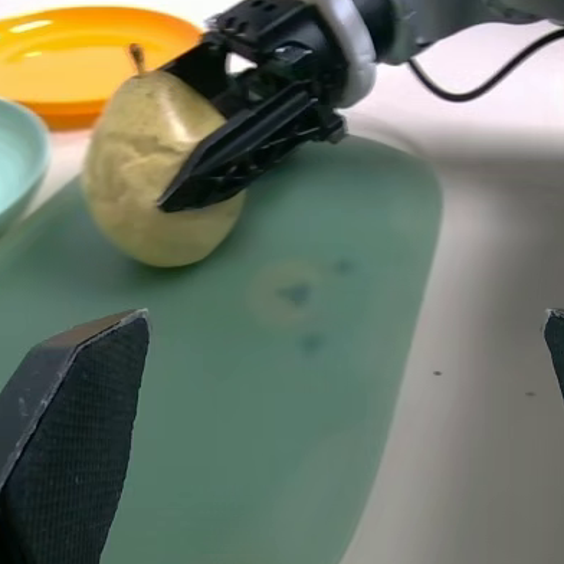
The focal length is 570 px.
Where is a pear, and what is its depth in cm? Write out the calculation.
Pixel: (158, 171)
Endpoints: (111, 241), (214, 108)
Size in pixels = sqrt((214 - 111)**2 + (241 - 108)**2) = 168 px
True size ~ 7.3 cm
Distance from the camera = focal length * true size / size in pixels = 570 * 7.3 / 168 = 24.8 cm
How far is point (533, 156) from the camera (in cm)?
36.3
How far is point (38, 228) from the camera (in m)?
0.293
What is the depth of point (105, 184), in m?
0.233
